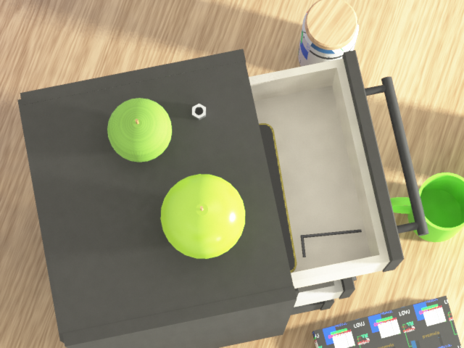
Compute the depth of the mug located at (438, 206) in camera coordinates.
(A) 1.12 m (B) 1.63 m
(B)
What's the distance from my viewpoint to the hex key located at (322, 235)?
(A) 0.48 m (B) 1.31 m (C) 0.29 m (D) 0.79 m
(B)
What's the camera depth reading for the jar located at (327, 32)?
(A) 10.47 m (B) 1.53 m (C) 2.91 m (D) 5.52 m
(B)
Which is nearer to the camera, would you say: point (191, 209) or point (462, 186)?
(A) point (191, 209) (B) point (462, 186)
(A)
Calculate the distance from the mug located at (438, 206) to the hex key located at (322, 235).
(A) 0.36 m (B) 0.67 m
(A)
